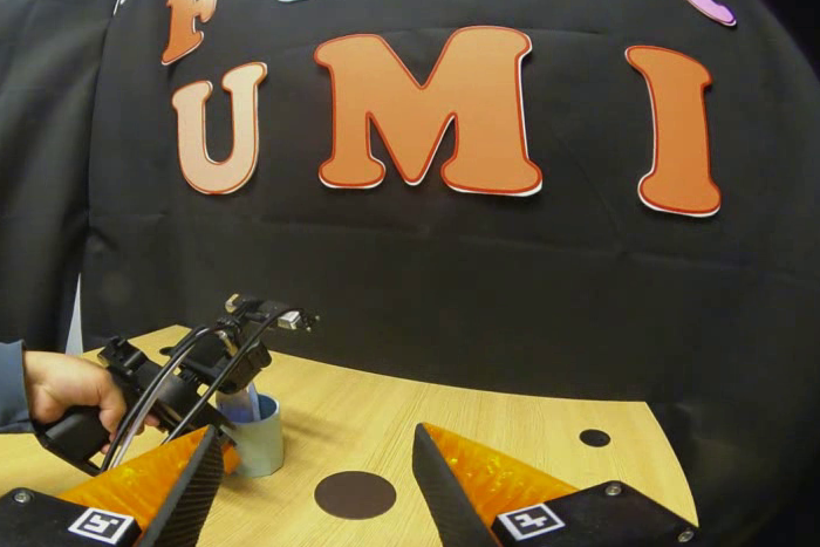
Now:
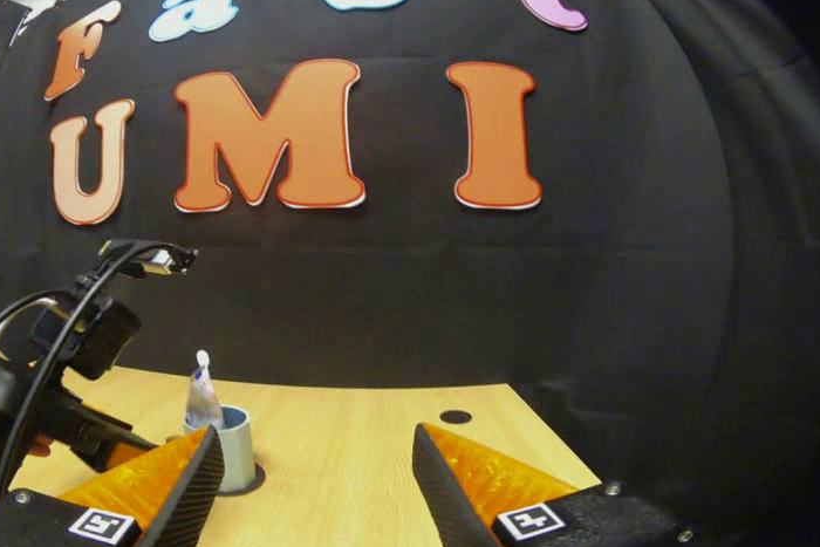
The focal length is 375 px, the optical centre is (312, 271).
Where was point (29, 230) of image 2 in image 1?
[152, 196]
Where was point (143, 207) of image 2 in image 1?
[282, 179]
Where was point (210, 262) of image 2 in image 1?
[358, 248]
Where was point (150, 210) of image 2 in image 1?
[290, 182]
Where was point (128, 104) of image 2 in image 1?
[259, 67]
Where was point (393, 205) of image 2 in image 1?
[570, 199]
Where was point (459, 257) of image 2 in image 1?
[631, 265]
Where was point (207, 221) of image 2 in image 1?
[358, 199]
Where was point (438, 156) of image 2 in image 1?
[620, 148]
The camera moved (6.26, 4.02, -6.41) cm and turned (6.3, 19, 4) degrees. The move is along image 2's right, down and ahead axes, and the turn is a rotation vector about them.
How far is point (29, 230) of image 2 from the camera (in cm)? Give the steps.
Match in image 1: (152, 196)
Lens distortion: too large to triangulate
Estimated depth ≈ 77.0 cm
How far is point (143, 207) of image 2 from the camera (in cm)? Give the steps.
Match in image 1: (282, 179)
Lens distortion: too large to triangulate
Estimated depth ≈ 69.9 cm
